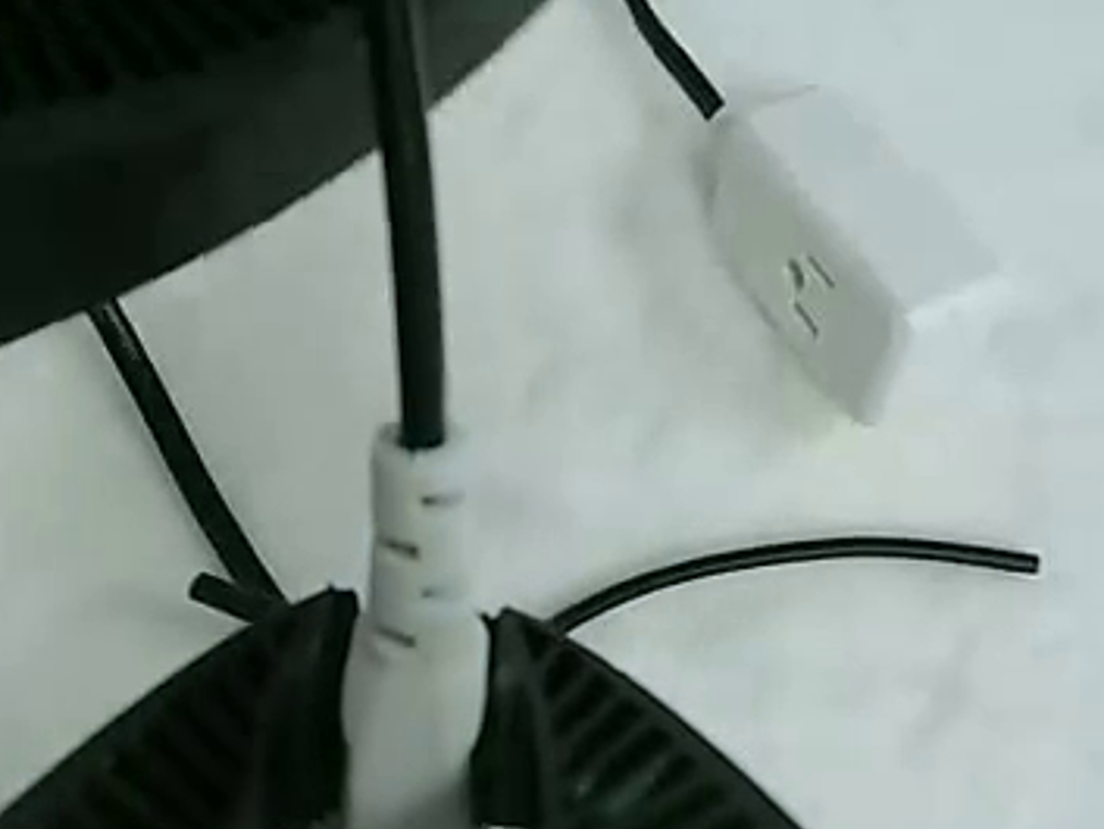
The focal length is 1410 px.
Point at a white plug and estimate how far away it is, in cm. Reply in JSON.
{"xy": [852, 251], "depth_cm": 20.0}
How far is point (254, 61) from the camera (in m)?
0.09
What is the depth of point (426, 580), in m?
0.11
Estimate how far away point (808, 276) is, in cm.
21.0
